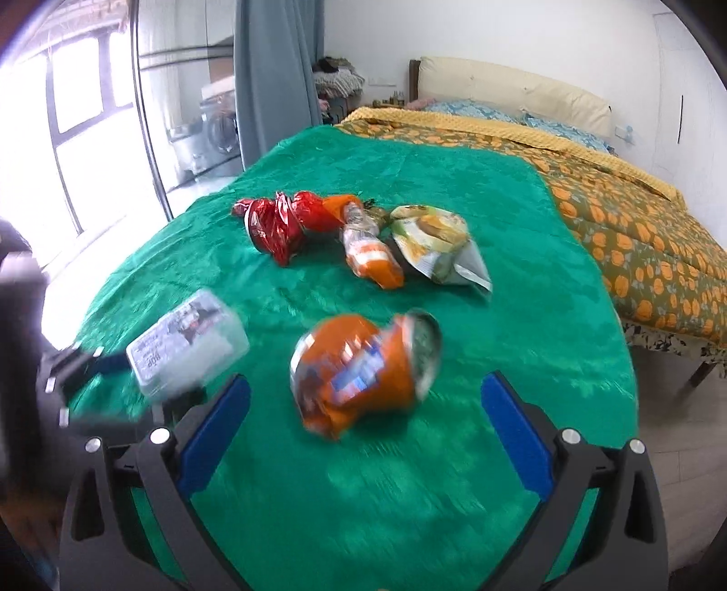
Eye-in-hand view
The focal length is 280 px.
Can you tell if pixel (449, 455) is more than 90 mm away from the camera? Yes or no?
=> yes
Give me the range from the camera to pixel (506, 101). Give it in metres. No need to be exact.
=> Depth: 1.53 m.
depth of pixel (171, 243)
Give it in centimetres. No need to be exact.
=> Its depth is about 34 cm.
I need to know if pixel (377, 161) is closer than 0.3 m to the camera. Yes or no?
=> no
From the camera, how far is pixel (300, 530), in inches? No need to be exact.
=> I'd estimate 4 in.
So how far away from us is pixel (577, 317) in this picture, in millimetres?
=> Roughly 208 mm.
